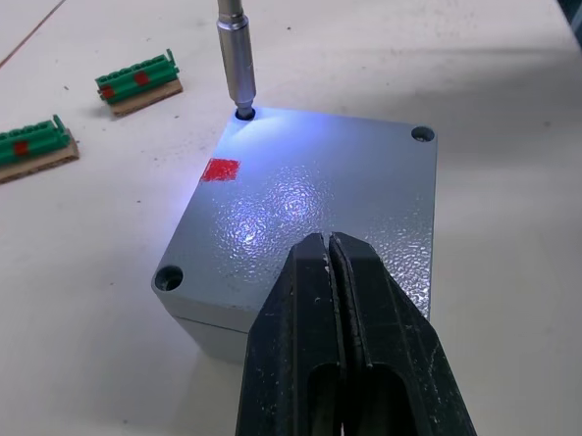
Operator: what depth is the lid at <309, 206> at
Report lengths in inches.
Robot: 4.5 inches.
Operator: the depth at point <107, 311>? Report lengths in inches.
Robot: 6.1 inches.
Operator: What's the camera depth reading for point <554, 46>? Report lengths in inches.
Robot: 9.9 inches.
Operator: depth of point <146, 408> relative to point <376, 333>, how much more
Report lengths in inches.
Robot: 2.8 inches.
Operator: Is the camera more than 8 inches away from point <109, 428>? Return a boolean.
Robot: False
